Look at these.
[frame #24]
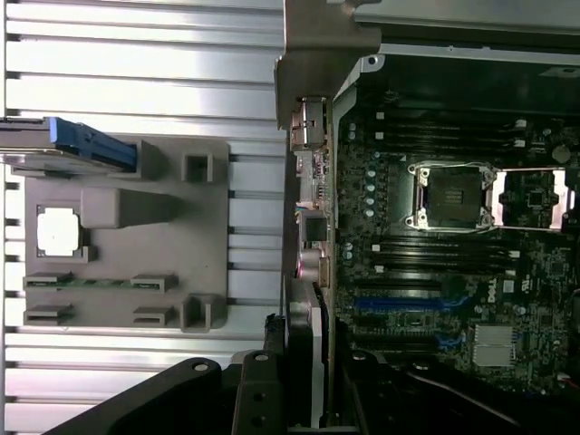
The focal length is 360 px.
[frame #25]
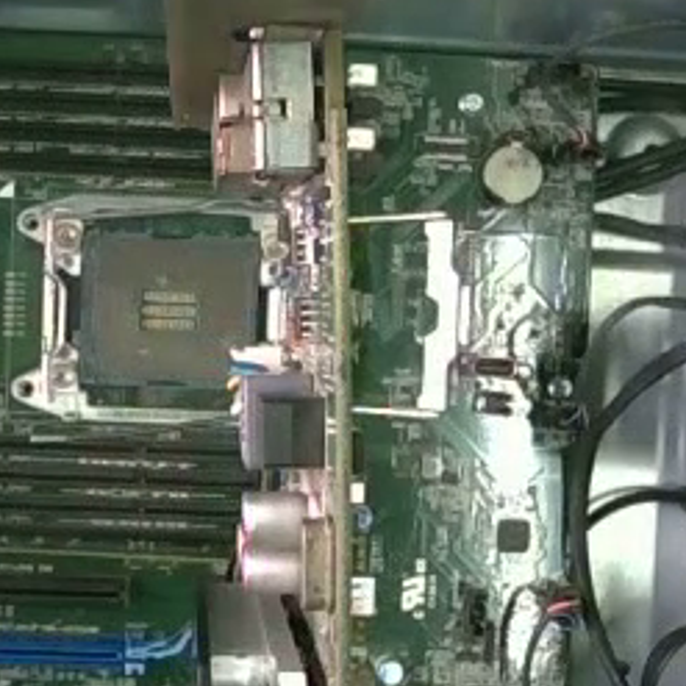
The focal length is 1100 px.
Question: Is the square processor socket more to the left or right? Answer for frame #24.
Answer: right

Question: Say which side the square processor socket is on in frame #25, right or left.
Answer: left

